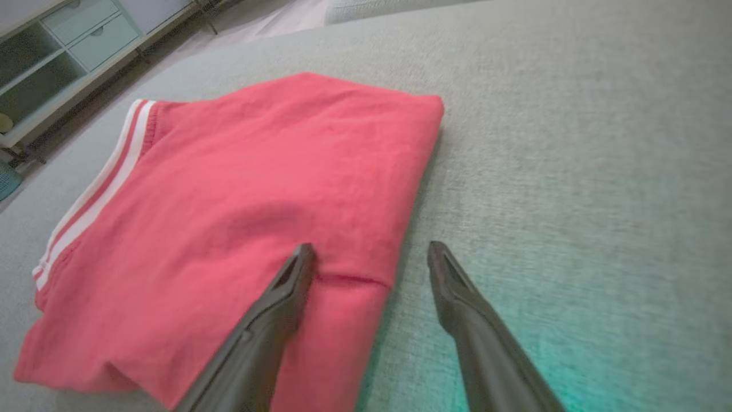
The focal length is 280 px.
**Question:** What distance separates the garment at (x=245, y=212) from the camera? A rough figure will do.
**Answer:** 112 mm

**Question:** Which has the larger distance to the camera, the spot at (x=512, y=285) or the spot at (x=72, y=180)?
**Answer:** the spot at (x=72, y=180)

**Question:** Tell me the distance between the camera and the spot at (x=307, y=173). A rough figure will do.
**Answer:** 119 mm

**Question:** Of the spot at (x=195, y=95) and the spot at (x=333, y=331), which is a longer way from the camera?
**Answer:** the spot at (x=195, y=95)

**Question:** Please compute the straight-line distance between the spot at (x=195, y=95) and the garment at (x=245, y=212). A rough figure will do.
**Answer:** 272 mm

